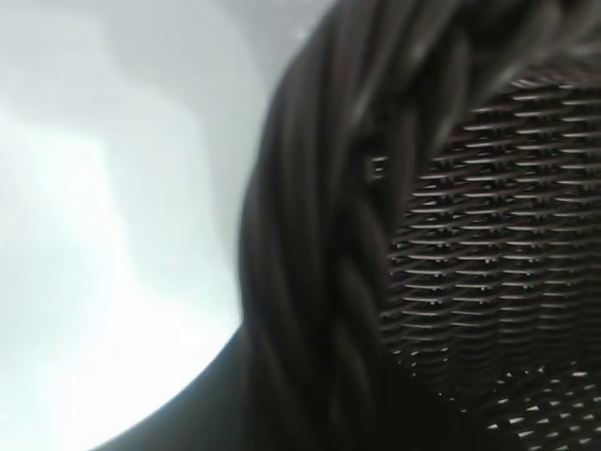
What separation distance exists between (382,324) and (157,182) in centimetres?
10.1

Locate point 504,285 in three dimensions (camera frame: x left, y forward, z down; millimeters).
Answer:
(-78, 191, 28)

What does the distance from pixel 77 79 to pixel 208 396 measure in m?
0.105

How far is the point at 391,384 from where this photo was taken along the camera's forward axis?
0.258ft

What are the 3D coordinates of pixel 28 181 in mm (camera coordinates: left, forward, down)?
(83, 146, -9)

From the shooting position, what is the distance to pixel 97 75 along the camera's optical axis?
13.9cm

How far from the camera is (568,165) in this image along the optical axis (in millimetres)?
184

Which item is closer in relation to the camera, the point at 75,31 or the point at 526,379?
the point at 75,31

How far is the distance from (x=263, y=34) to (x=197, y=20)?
0.77 inches

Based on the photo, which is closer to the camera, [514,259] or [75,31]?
[75,31]

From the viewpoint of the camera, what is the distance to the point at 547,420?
200 millimetres

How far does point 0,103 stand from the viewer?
5.37 inches

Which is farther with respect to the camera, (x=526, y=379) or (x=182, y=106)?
(x=526, y=379)

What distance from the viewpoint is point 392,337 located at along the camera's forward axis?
0.636 ft

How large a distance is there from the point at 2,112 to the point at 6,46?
0.018 metres

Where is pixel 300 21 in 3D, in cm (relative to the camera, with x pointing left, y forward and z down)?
(0.2, 14.7, -5.8)

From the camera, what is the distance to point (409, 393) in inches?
2.96

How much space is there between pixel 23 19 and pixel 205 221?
0.076 meters

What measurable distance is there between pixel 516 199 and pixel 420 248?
0.131 feet

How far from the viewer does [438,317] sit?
19.3cm

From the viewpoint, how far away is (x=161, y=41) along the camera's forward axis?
0.461 feet
